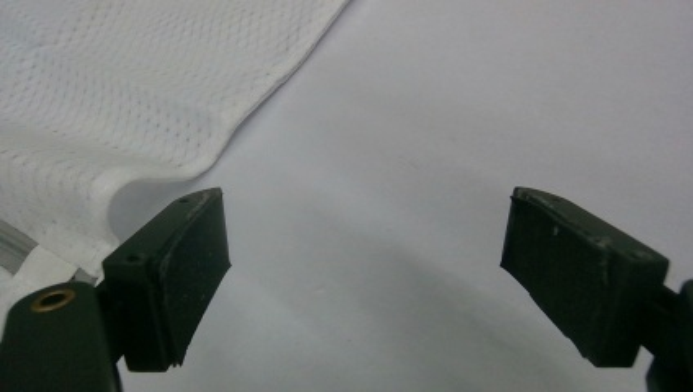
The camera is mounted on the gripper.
Input: Can you see whether point (404,67) or point (584,173) is farther from the camera?
Output: Point (404,67)
Input: Does point (525,56) sit beyond the 400 mm mark from the camera? (yes/no)
Output: No
Input: need distance point (404,67) to point (584,173)
Output: Approximately 101 mm
Input: I'm wondering how far point (205,72) is from point (406,351).
Output: Approximately 174 mm
Input: How far does point (380,180) sit from point (527,116)?
Output: Approximately 79 mm
